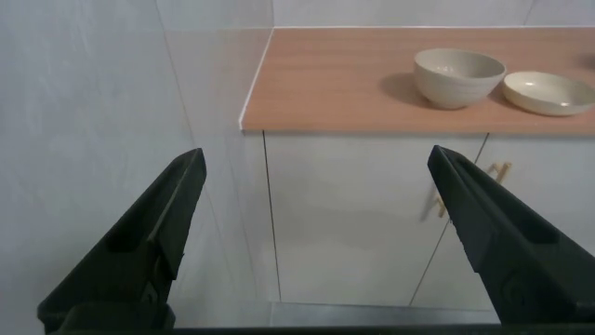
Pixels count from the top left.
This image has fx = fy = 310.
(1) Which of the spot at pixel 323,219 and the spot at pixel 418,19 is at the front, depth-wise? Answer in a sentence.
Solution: That would be the spot at pixel 323,219.
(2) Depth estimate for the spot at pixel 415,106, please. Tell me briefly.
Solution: 49.3 cm, roughly.
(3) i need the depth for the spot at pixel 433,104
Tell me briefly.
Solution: Approximately 50.2 cm.
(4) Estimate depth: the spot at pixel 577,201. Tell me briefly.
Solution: Roughly 53.4 cm.
